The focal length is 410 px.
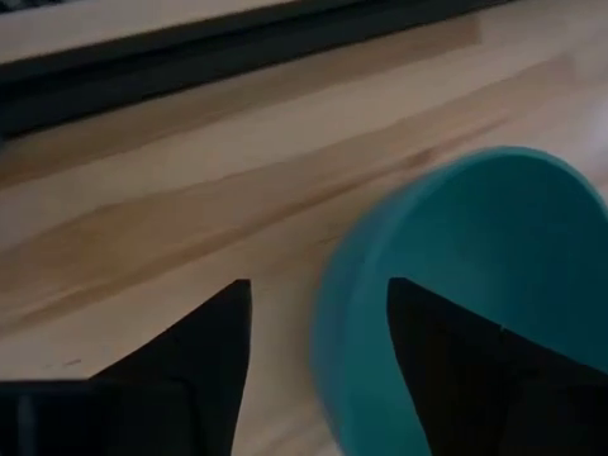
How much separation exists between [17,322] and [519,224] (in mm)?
217

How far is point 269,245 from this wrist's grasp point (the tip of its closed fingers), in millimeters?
84

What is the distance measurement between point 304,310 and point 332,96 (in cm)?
10.5

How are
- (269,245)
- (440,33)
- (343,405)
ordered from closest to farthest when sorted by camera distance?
(343,405), (269,245), (440,33)

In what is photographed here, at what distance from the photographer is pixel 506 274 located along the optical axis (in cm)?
21.3

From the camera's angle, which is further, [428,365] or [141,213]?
[141,213]

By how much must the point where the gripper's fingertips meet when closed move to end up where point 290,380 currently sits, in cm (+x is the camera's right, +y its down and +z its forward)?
(-1.2, 5.3, 8.6)

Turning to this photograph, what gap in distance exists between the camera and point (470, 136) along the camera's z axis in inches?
9.45

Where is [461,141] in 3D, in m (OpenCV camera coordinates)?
(0.090, -0.049, 0.237)

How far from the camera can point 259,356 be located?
0.189m

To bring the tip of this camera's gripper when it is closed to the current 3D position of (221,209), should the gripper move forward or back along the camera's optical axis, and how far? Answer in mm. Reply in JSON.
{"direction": "forward", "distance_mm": 71}

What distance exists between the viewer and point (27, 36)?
0.479 ft

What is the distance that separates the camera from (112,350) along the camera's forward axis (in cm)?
16.2

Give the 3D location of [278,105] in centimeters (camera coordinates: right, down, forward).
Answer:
(-1.2, -5.7, 19.0)

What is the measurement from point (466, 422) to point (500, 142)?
0.715 ft

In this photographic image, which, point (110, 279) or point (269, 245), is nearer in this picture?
point (110, 279)

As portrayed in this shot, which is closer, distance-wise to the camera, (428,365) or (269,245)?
(428,365)

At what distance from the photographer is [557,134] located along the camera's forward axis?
27.2 cm

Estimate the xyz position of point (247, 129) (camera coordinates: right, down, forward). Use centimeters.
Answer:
(-2.6, -4.4, 18.4)

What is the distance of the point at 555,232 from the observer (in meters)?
0.190

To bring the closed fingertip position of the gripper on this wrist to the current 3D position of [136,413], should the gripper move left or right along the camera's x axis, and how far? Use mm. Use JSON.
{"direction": "left", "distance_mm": 23}

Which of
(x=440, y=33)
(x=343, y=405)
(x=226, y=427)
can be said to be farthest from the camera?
(x=440, y=33)

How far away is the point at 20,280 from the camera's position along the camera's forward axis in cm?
14.9

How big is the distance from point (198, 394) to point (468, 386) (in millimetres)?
45

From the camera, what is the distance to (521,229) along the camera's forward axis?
197 mm

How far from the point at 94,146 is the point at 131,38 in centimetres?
4.5

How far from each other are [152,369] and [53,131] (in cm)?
13.2
